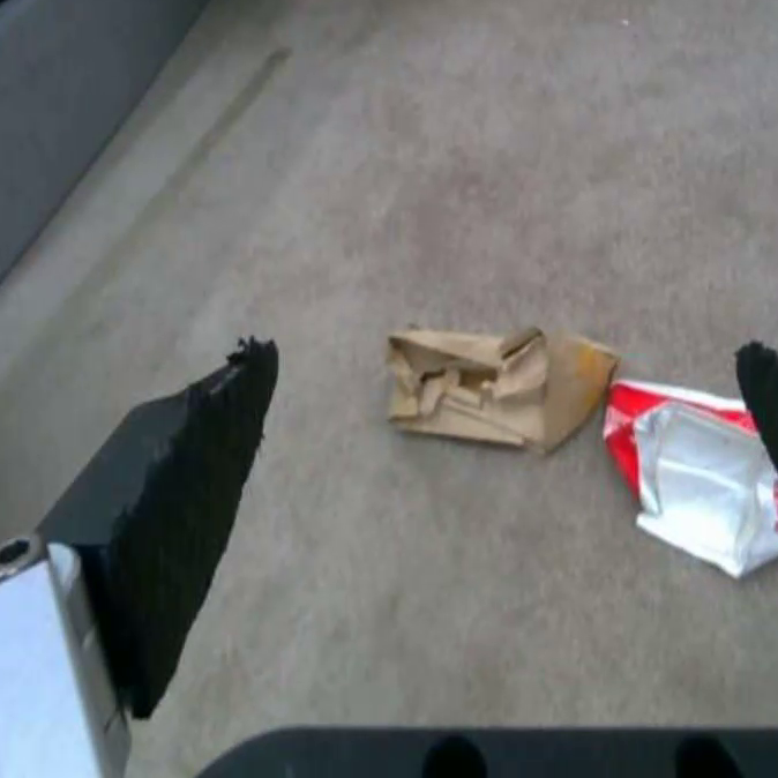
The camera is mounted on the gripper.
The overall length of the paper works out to 16.5 cm.
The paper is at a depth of 40.7 cm.
